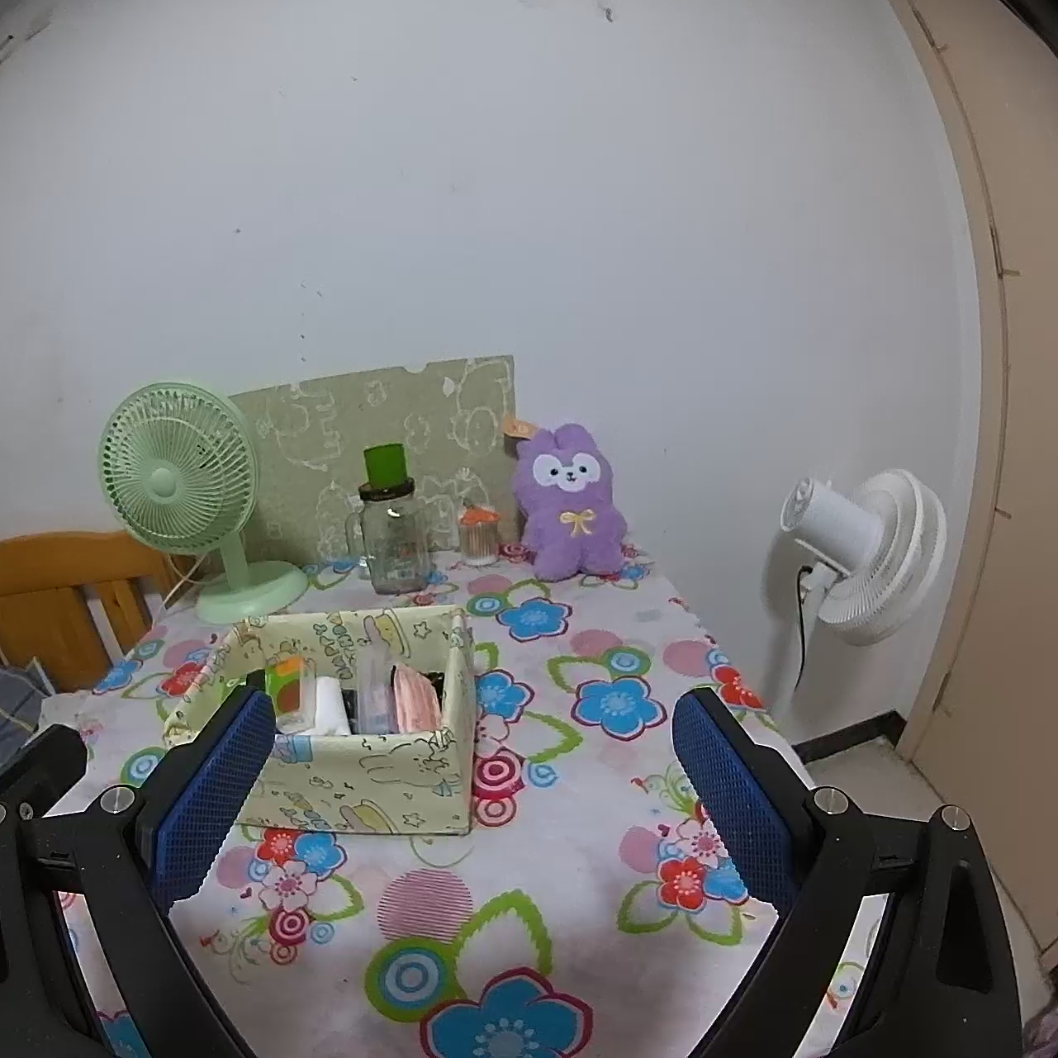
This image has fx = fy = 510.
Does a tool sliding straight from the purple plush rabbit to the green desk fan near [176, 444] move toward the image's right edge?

No

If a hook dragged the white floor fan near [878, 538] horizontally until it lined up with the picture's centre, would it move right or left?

Left

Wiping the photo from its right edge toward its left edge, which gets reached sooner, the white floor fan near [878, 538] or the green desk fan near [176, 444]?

The white floor fan

